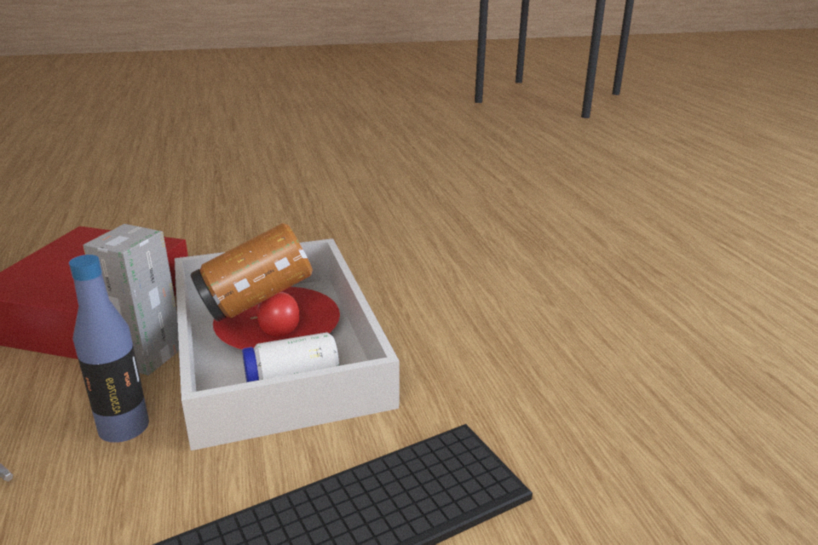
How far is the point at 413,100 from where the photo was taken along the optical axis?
237.0 centimetres

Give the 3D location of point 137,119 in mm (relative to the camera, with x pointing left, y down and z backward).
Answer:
(848, -478, -2107)

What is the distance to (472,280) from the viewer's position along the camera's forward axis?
3.899 feet

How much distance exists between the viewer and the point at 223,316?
946 millimetres

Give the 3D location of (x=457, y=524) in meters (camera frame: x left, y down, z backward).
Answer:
(-0.049, 0.259, -0.692)

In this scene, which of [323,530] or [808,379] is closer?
[323,530]

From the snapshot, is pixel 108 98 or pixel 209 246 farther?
pixel 108 98

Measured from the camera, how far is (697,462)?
793 mm

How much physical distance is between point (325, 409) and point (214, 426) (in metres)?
0.133

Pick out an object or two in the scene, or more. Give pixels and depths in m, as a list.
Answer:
- jar (290, 357): 0.873 m

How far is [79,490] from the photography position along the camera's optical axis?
746 millimetres

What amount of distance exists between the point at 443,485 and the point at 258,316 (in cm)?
39.8

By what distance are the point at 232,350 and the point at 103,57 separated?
2.562m

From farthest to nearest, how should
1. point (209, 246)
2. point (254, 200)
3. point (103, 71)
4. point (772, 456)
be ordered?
point (103, 71) → point (254, 200) → point (209, 246) → point (772, 456)

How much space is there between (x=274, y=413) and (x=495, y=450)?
0.886ft

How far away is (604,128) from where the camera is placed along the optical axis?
2.072 metres

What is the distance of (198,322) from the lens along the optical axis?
1.052 metres

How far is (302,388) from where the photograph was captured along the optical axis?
814mm
